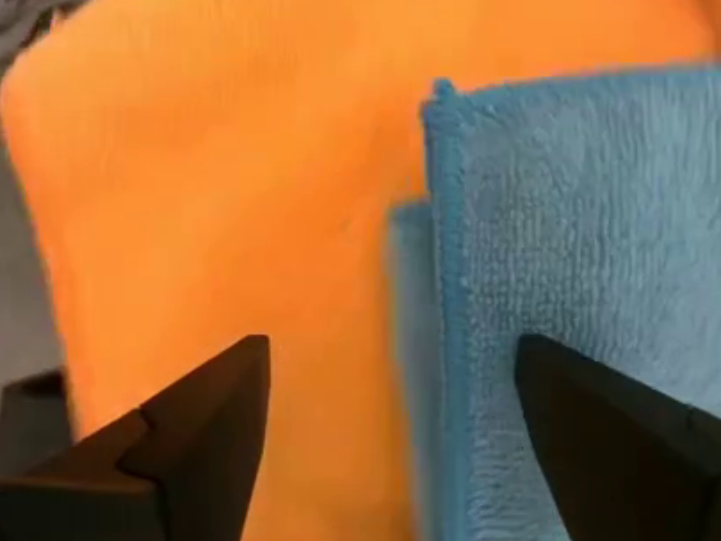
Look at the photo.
**Question:** Panning which way, left or right, would be sensible if you want the folded sky-blue towel at (673, 273) centred in the shot?
**Answer:** right

**Question:** If the gripper is at the image centre, which way, right or left, must it move in the image to reach the folded sky-blue towel at (673, 273)?
**Answer:** right

